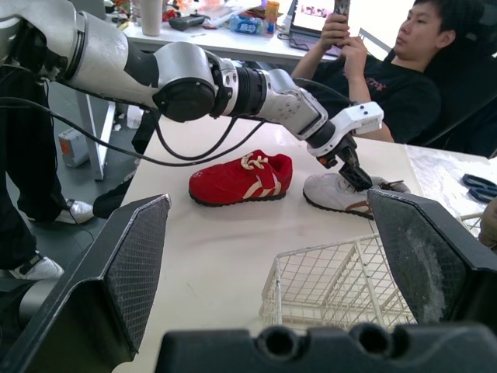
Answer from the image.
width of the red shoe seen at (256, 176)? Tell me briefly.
About 6.8cm.
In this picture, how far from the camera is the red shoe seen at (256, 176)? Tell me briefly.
44.9cm.
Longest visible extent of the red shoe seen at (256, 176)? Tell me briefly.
Probably 15.6cm.
